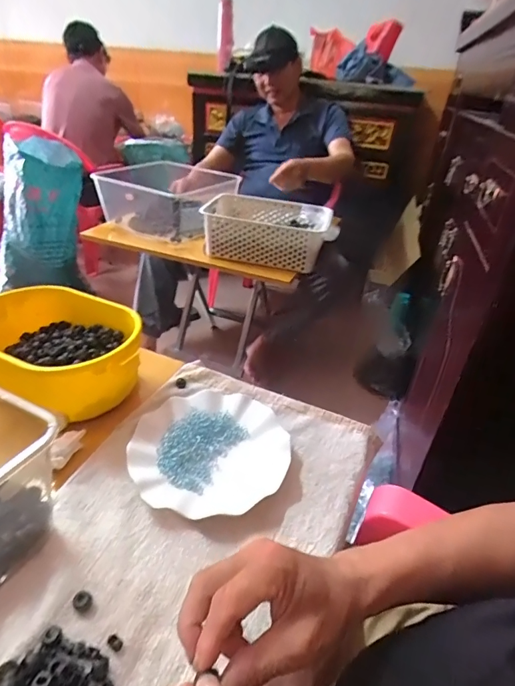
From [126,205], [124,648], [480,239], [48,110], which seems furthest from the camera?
[48,110]

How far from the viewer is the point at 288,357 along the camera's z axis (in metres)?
1.63

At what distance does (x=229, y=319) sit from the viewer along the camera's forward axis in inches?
65.65

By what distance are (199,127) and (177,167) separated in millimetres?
698

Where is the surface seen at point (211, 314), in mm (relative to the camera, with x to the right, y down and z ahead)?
(-189, -115, 1671)

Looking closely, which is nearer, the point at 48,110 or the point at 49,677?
the point at 49,677

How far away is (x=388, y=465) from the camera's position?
1138 millimetres

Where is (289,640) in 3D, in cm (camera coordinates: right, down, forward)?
(2.1, 19.5, 26.8)

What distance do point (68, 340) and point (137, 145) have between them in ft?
4.76

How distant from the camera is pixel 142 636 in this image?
1.104ft

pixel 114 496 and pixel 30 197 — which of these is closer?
pixel 114 496

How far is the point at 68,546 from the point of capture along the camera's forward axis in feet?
1.29

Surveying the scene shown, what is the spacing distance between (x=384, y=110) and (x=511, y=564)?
1.71 metres

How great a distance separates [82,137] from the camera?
1864 mm

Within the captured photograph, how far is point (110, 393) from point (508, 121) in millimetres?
794

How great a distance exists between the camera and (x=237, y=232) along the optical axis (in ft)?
3.16

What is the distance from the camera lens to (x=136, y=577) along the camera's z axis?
37.3 cm

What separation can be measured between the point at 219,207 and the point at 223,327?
0.63m

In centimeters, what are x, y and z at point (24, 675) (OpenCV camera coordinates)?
(-17.1, 24.5, 30.1)

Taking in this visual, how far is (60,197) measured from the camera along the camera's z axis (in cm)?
150.7

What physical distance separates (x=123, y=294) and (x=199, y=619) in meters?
1.78

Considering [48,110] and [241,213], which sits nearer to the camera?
[241,213]

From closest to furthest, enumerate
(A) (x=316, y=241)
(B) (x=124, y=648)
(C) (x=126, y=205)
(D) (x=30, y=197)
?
(B) (x=124, y=648), (A) (x=316, y=241), (C) (x=126, y=205), (D) (x=30, y=197)
